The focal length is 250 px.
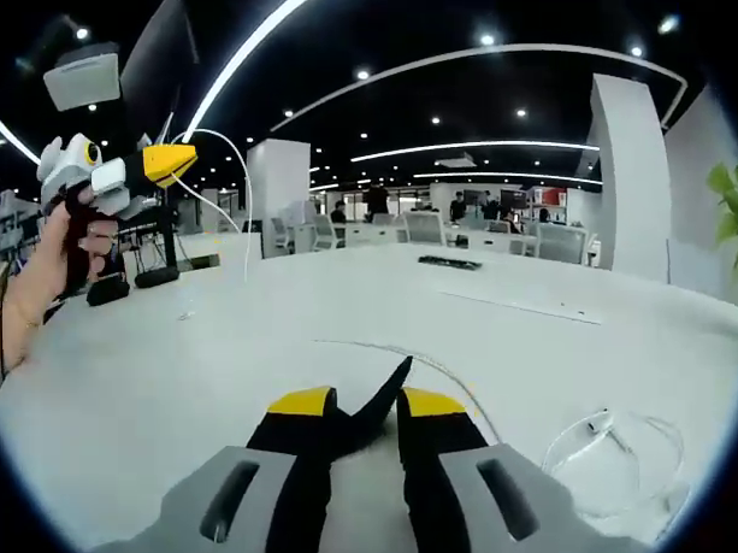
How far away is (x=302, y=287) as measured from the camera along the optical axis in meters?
0.39

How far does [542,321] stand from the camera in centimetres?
23.6

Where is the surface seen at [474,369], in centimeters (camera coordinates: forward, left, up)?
(16.4, -7.7, -6.7)

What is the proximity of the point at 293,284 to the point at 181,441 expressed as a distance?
12.96 inches

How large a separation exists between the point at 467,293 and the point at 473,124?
460.0cm

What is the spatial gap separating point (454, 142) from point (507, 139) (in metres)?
1.10

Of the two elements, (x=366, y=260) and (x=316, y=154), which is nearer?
(x=366, y=260)

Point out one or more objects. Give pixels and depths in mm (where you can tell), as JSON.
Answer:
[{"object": "thin white earphone cable", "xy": [249, 206]}, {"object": "black Velcro strap", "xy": [383, 403], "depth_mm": 129}, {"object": "white counter", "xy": [562, 354], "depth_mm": 164}, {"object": "clear plastic wrapper", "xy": [615, 445]}]

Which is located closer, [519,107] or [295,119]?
[519,107]

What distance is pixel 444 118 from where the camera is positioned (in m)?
3.67

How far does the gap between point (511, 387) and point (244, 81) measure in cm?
405.5

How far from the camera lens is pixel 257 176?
434.9cm

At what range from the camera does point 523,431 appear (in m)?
0.10

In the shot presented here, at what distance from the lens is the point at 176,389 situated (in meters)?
0.12

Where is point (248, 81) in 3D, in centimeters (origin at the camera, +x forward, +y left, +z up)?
(246.6, 165.8, 272.7)

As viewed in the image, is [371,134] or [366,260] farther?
[371,134]

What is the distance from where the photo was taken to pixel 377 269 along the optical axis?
20.54 inches

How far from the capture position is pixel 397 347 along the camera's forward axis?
201mm
